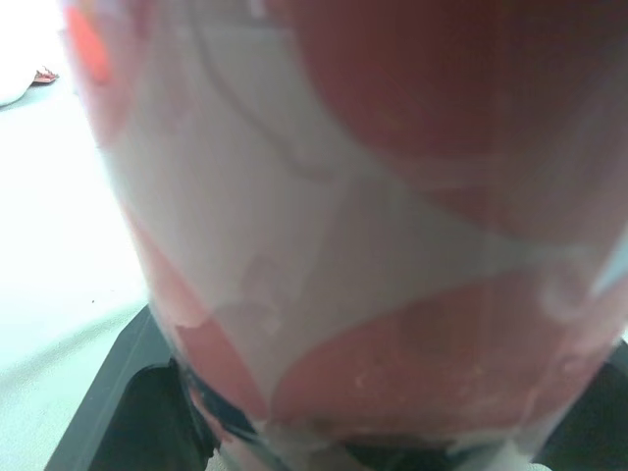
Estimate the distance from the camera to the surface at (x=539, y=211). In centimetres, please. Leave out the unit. 4.9
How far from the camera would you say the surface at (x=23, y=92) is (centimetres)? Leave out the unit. 29.5
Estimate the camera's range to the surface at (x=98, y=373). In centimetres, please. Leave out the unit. 6.1
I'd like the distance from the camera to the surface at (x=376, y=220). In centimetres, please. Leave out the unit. 4.9
